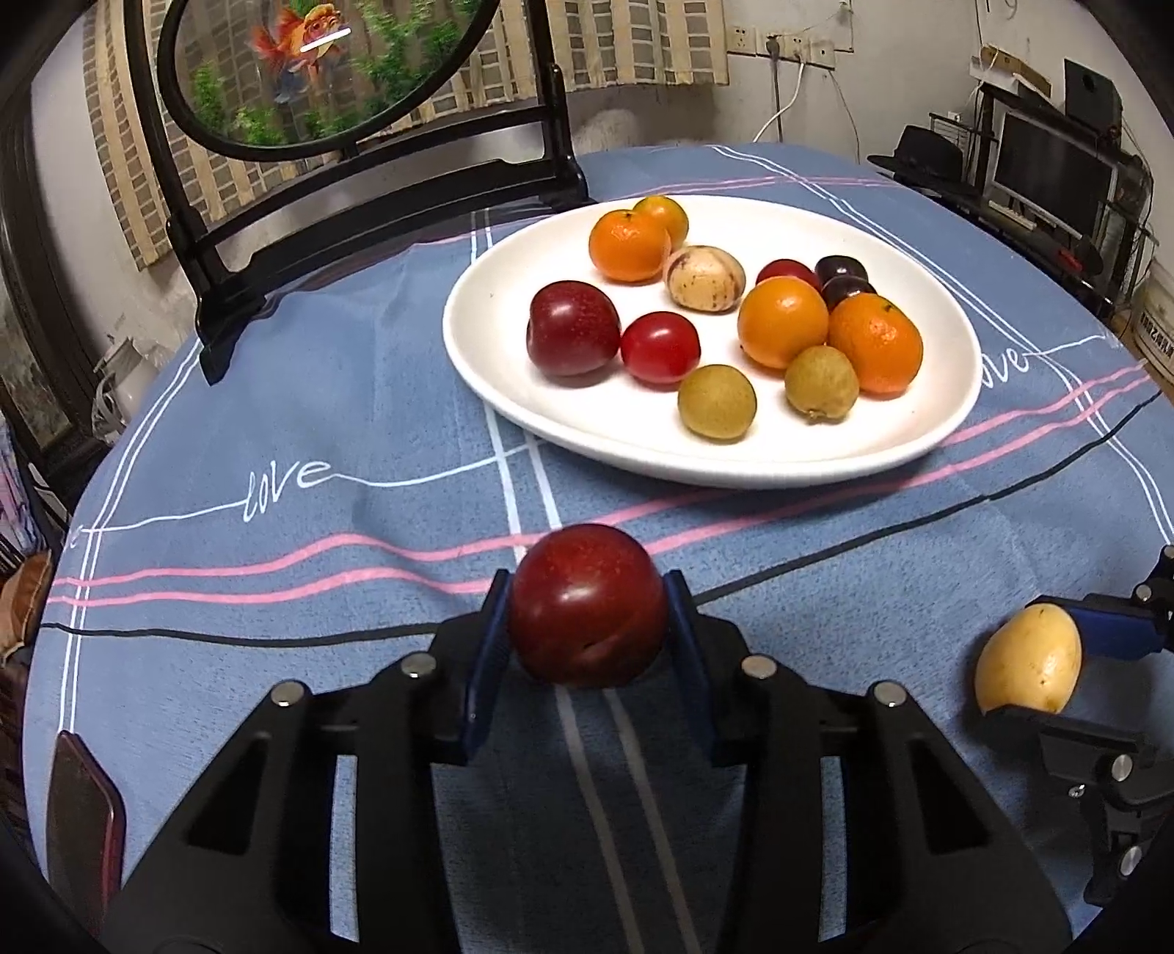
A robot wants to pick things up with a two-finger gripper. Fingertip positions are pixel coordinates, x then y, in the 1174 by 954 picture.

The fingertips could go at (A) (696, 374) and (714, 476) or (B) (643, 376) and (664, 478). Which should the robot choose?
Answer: A

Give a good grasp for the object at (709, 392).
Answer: [[646, 421], [775, 407]]

